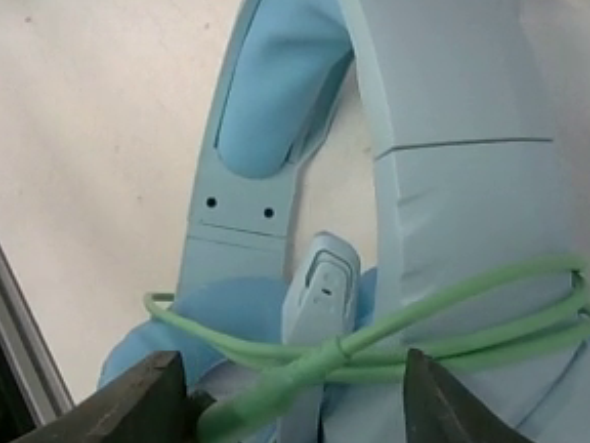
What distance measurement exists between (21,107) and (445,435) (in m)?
0.461

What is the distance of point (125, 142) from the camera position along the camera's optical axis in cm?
41.5

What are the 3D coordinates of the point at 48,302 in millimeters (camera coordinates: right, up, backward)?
(-147, -49, -483)

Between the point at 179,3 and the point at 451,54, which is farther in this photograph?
the point at 179,3

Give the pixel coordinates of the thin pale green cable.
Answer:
(502, 335)

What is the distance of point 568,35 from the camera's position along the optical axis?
0.760ft

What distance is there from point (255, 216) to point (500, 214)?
157mm

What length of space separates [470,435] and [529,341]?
0.255 feet

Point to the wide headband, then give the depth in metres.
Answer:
[472, 85], 0.174 metres

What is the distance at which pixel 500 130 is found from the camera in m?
0.172

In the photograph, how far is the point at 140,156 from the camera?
405 mm

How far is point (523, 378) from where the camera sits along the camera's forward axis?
17.5cm

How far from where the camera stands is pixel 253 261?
318 mm

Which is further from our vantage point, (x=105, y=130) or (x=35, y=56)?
(x=35, y=56)

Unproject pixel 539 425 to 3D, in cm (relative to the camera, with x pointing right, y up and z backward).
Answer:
(5.6, -4.7, -17.8)

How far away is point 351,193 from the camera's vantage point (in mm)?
296

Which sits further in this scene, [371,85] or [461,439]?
[371,85]

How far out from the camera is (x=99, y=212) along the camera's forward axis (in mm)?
435

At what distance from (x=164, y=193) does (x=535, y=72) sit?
0.782ft
